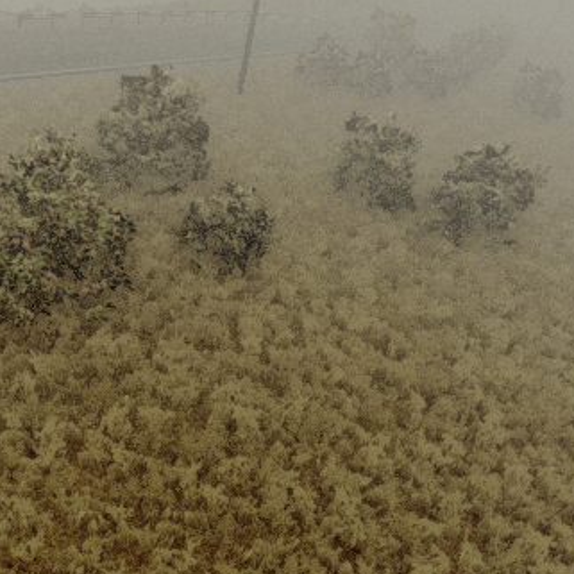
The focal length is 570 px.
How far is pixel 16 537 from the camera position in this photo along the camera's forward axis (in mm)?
7814

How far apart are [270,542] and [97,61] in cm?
2473

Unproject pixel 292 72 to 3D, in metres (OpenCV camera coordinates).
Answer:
(0.19, -11.91, 31.44)

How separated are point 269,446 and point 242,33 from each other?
33930mm

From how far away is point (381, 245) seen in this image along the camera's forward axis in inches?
682

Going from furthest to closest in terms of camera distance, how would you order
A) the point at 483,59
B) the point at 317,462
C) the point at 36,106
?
the point at 483,59 > the point at 36,106 > the point at 317,462

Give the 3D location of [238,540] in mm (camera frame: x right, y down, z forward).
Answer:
(-716, 3574, 8184)

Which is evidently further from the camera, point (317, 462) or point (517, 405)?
point (517, 405)

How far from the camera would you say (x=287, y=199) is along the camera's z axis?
713 inches

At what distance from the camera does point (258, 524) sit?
9007 millimetres

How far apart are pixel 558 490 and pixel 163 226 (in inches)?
421

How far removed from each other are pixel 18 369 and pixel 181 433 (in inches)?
141

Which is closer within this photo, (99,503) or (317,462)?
(99,503)

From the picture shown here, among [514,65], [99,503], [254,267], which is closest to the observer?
[99,503]

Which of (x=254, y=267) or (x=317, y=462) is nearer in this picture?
(x=317, y=462)

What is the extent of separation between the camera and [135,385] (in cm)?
1058

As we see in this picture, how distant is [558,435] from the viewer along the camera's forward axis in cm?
1183

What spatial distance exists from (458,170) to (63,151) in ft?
40.6

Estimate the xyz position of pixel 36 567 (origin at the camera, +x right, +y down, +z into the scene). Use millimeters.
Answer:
(-3480, 3874, 7721)

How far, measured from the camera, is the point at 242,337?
39.9 ft

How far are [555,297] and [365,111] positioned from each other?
1430cm
